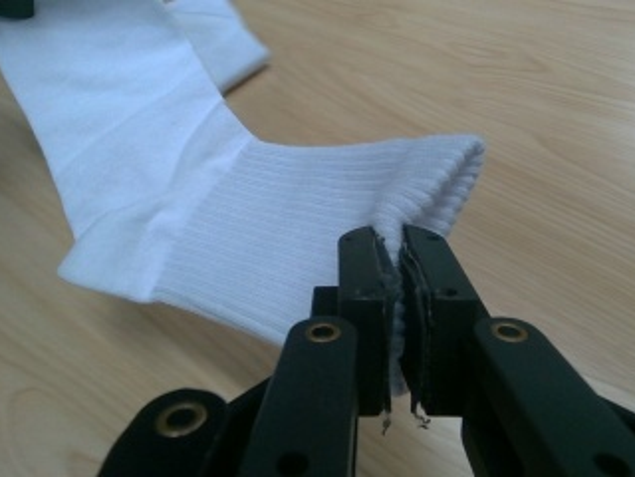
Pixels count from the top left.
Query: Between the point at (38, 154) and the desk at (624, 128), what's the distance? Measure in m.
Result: Straight line: 0.334 m.
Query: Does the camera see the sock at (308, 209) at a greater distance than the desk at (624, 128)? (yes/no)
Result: no
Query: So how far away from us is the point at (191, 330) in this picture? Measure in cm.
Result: Somewhere near 19.2 cm.
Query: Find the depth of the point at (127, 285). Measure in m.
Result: Depth: 0.155 m.
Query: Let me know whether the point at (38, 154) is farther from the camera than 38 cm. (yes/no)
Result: no
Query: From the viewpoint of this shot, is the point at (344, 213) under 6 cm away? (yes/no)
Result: no
